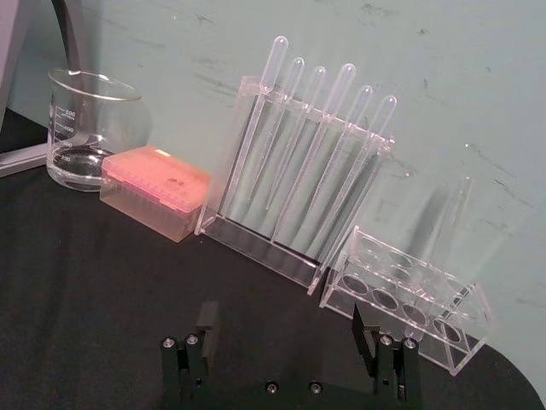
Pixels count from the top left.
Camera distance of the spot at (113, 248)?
approximately 328 mm
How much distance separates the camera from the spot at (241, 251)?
approximately 400 mm
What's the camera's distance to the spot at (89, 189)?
approximately 390 mm
